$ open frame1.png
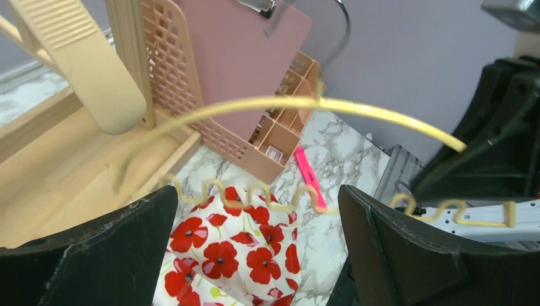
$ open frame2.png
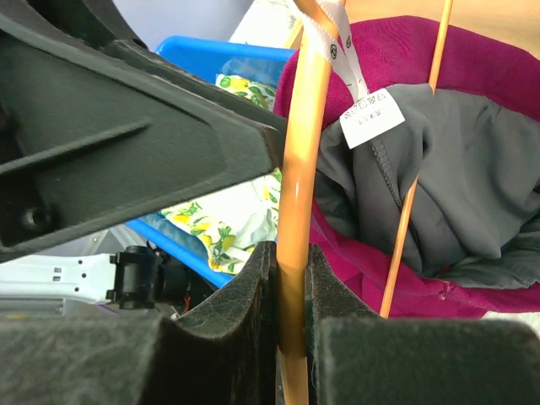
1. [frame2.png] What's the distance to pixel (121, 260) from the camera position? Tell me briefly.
The camera depth at pixel (121, 260) is 51.7 cm.
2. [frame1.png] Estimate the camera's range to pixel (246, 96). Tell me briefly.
Looking through the camera, pixel (246, 96) is about 50.0 cm away.
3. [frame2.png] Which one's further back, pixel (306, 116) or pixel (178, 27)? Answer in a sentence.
Seen from the camera, of pixel (306, 116) and pixel (178, 27) the further one is pixel (178, 27).
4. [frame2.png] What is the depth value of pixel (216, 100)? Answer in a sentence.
The estimated depth of pixel (216, 100) from the camera is 12.6 cm.
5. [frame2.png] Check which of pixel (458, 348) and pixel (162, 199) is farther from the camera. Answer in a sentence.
Between pixel (458, 348) and pixel (162, 199), the more distant from the lens is pixel (162, 199).
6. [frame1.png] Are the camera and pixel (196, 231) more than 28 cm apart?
yes
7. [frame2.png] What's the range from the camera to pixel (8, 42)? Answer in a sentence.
The estimated depth of pixel (8, 42) from the camera is 10.7 cm.
